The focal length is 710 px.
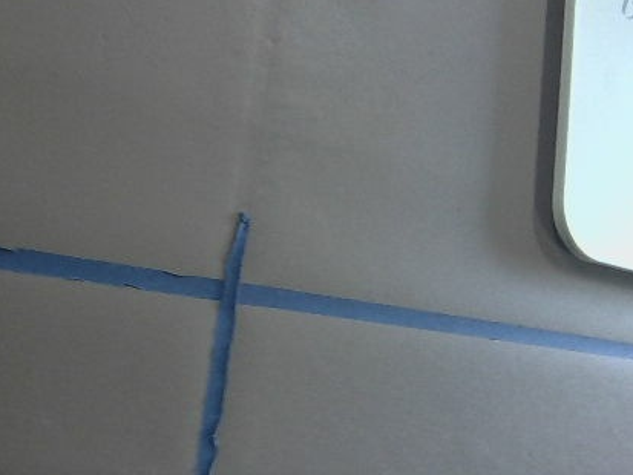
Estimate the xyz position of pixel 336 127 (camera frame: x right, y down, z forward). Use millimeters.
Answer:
(11, -59, 381)

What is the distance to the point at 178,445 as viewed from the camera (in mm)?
327

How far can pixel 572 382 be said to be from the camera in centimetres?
44.0

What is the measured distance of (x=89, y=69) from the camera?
1.057 ft

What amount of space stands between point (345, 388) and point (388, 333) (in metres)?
0.038

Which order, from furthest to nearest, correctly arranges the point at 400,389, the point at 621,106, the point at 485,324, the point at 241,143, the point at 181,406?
1. the point at 621,106
2. the point at 485,324
3. the point at 400,389
4. the point at 241,143
5. the point at 181,406

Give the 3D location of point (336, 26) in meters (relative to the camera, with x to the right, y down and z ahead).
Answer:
(0.011, -0.115, 0.386)

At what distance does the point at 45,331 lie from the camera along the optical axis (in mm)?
304

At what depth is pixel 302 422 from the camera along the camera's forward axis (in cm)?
35.7

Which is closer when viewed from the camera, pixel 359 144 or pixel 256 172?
pixel 256 172

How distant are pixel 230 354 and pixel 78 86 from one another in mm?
144

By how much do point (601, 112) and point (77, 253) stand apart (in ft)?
1.129

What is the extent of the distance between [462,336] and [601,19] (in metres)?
0.241

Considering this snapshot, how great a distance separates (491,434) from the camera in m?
0.409

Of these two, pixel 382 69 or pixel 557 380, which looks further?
pixel 557 380

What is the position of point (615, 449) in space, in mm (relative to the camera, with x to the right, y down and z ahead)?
(182, 130, 450)

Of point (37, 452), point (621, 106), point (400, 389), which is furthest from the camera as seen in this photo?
point (621, 106)

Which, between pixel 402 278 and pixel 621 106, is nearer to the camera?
pixel 402 278

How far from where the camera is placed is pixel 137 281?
325 millimetres

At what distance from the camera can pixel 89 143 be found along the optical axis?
1.048ft

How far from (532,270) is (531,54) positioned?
13.6 centimetres

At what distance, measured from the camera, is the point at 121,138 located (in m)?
0.326

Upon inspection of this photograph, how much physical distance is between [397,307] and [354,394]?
0.171 ft
